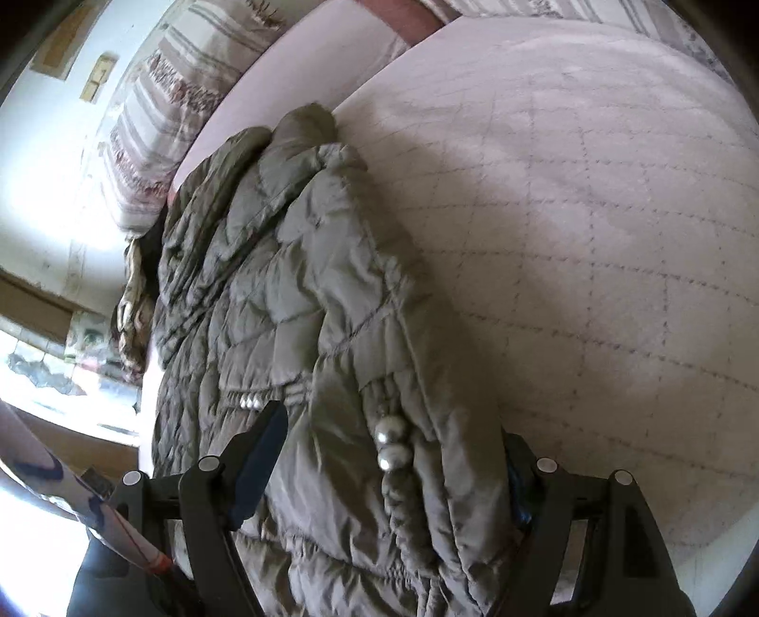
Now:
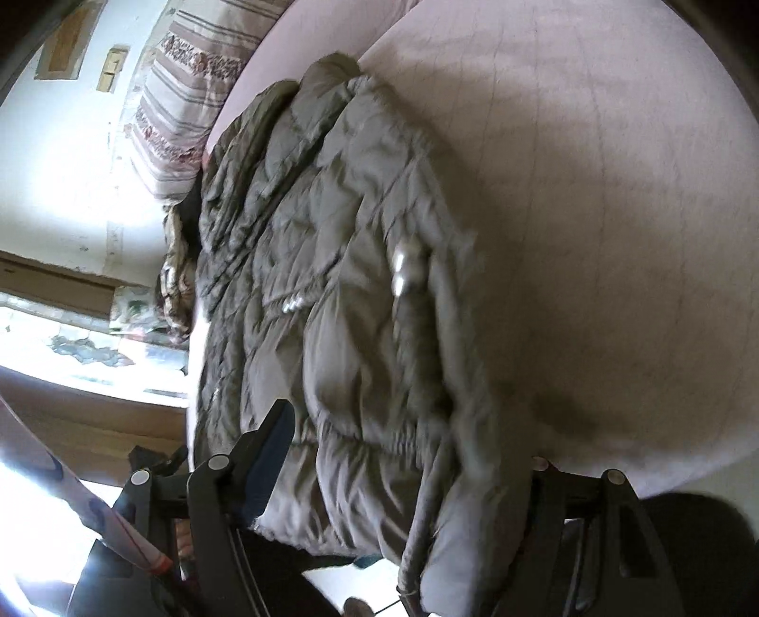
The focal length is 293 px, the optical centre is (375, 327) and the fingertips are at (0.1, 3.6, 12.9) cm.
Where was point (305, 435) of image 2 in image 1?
[264, 535]
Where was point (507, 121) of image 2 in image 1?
[491, 236]
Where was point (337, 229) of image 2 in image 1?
[299, 345]
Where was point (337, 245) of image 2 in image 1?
[299, 365]
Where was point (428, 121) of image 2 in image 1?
[401, 225]
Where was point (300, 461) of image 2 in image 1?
[262, 555]
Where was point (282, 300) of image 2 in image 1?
[239, 394]
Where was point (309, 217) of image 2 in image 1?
[266, 303]
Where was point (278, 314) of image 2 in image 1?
[234, 406]
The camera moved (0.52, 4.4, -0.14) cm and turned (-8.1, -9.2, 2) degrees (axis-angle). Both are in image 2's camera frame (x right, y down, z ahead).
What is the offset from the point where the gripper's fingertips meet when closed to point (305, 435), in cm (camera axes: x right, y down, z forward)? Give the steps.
Same point in image 1: (264, 535)
Lens distortion: too large to triangulate
Depth ≈ 14.4 cm
Right of the camera ≈ -3.7 cm
Down from the camera ≈ 5.7 cm
From the fingertips = (right, down, depth) - fingertips = (-3.7, 5.7, 14.4) - (0.1, 3.6, 12.9) = (-3.8, 2.1, 1.5) cm
Would closing now pinch that exact spot? no
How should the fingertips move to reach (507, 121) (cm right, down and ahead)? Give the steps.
Same point in image 1: (491, 236)
Lens distortion: too large to triangulate
Depth ≈ 11.4 cm
Right of the camera ≈ 7.0 cm
Down from the camera ≈ -10.9 cm
From the fingertips = (right, down, depth) - fingertips = (7.0, -10.9, 11.4) - (0.1, 3.6, 12.9) = (6.9, -14.5, -1.5) cm
Would closing now pinch that exact spot? no
